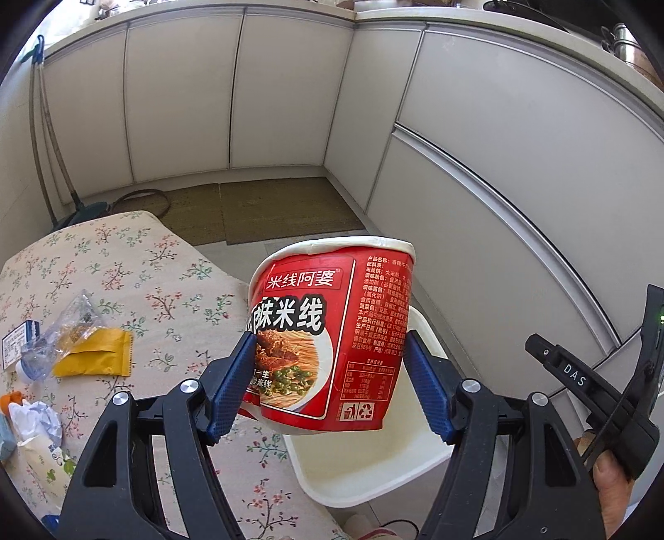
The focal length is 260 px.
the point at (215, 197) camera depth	886 millimeters
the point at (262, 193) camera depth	955 millimeters
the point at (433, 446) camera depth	275 millimeters
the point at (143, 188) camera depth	782 millimeters
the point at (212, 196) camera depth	890 millimeters
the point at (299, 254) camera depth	116 millimeters
